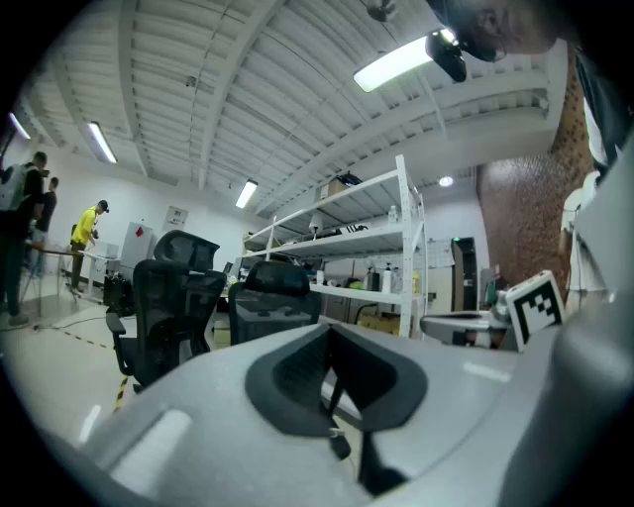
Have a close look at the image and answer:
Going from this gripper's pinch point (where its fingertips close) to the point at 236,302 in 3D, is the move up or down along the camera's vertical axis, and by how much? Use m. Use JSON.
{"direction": "down", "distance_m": 0.198}

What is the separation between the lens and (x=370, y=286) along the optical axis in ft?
2.987

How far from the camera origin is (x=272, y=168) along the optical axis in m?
2.288

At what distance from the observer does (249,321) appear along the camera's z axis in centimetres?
64.8

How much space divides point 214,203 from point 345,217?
123.12 inches

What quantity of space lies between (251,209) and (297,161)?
219.0 cm

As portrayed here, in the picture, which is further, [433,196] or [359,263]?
[359,263]

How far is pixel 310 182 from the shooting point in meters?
2.617

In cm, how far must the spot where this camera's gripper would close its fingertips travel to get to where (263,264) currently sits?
72.8

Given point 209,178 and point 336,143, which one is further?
point 209,178

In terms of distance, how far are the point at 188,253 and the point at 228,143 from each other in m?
2.152

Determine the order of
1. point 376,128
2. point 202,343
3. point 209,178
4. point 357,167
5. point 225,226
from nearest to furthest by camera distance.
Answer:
1. point 202,343
2. point 376,128
3. point 357,167
4. point 209,178
5. point 225,226

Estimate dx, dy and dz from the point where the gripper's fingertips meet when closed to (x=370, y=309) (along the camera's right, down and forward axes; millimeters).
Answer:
(617, 701, 1720)

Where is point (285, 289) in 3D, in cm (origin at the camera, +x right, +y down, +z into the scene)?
(-20.0, 20.5, 78.0)

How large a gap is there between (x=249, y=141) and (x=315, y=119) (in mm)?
1005

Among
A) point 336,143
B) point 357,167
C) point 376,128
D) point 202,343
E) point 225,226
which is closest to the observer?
point 202,343

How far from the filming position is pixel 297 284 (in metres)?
0.791

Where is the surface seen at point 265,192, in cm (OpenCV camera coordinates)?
(-125.4, -130.6, 305.6)

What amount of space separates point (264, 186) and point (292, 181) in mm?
852

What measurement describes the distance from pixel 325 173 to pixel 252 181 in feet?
3.887

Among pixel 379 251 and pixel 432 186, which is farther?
pixel 432 186

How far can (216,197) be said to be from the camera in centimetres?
296.9

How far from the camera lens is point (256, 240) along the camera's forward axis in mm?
3338

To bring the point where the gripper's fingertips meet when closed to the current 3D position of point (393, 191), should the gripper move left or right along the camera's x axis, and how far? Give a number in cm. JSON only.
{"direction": "right", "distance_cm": 54.4}

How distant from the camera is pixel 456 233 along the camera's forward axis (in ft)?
5.572

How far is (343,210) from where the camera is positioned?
1.510 metres

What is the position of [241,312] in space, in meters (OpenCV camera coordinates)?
(-0.399, 0.298, 0.650)
